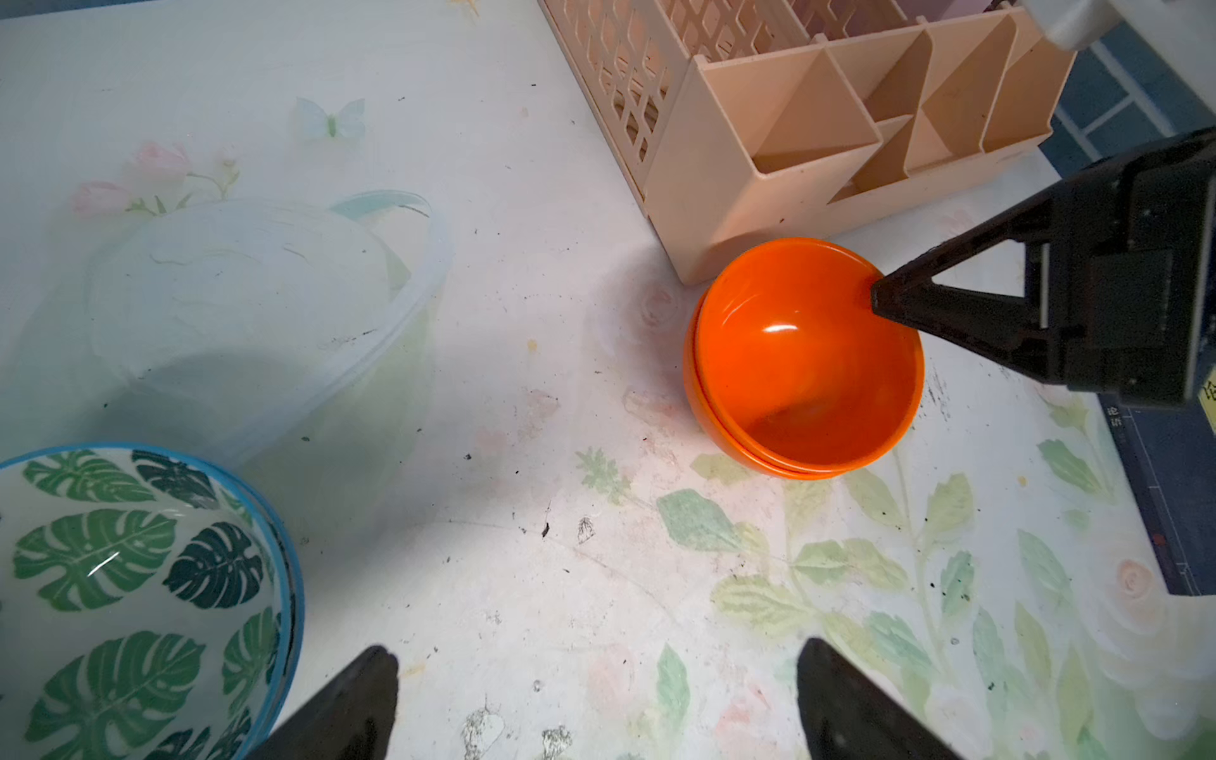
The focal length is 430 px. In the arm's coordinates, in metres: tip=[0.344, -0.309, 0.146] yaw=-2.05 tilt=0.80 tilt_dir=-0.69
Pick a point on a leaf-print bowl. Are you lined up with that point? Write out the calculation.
Leaf-print bowl: at (131, 593)
Where the gripper would land if lowered straight down: (542, 588)
Gap right in the image ≈ -0.170 m
Gap up in the image ≈ 0.003 m
Image right, in the arm's axes = (cos(yaw), sin(yaw)) = (cos(-2.05), sin(-2.05)) = (-0.461, -0.887)
Image up, in the arm's axes = (-sin(yaw), cos(yaw)) = (0.887, -0.461)
Move = gap right × image right + gap up × image up = -0.170 × (-0.461, -0.887) + 0.003 × (0.887, -0.461) = (0.081, 0.149) m
New position = tip + move = (0.344, -0.309) + (0.081, 0.149) = (0.425, -0.160) m
Distance to move = √(0.081² + 0.149²) = 0.170 m
Lined up (within 0.02 m)? 0.170 ≥ 0.02, so no
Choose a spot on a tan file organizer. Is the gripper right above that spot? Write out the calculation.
Tan file organizer: at (790, 131)
Where the gripper would land if lowered straight down: (542, 588)
Gap right in the image ≈ 0.126 m
Gap up in the image ≈ 0.228 m
Image right, in the arm's axes = (cos(yaw), sin(yaw)) = (cos(-2.05), sin(-2.05)) = (-0.461, -0.887)
Image up, in the arm's axes = (-sin(yaw), cos(yaw)) = (0.887, -0.461)
Move = gap right × image right + gap up × image up = 0.126 × (-0.461, -0.887) + 0.228 × (0.887, -0.461) = (0.144, -0.217) m
New position = tip + move = (0.344, -0.309) + (0.144, -0.217) = (0.488, -0.526) m
Distance to move = √(0.144² + (-0.217)²) = 0.260 m
Lined up (within 0.02 m)? 0.260 ≥ 0.02, so no
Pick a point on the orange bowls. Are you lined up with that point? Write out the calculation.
Orange bowls: at (802, 368)
Where the gripper would land if lowered straight down: (542, 588)
Gap right in the image ≈ 0.145 m
Gap up in the image ≈ 0.111 m
Image right, in the arm's axes = (cos(yaw), sin(yaw)) = (cos(-2.05), sin(-2.05)) = (-0.461, -0.887)
Image up, in the arm's axes = (-sin(yaw), cos(yaw)) = (0.887, -0.461)
Move = gap right × image right + gap up × image up = 0.145 × (-0.461, -0.887) + 0.111 × (0.887, -0.461) = (0.032, -0.180) m
New position = tip + move = (0.344, -0.309) + (0.032, -0.180) = (0.376, -0.489) m
Distance to move = √(0.032² + (-0.180)²) = 0.183 m
Lined up (within 0.02 m)? 0.183 ≥ 0.02, so no
